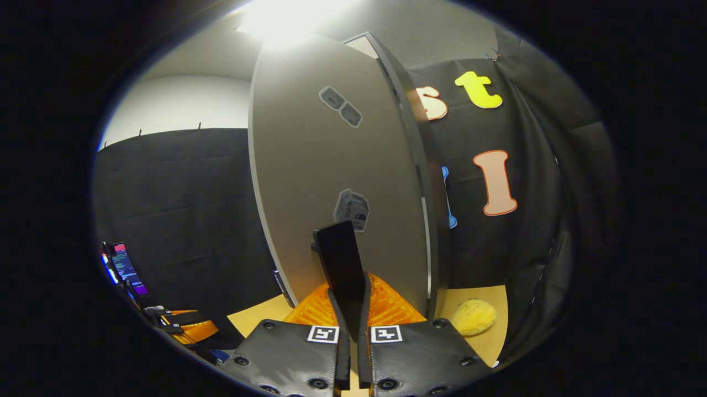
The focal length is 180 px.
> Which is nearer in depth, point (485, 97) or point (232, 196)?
Point (485, 97).
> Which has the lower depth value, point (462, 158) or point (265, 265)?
Point (462, 158).
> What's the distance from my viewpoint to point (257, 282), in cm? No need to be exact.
111 centimetres.
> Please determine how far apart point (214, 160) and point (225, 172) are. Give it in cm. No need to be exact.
14 centimetres.
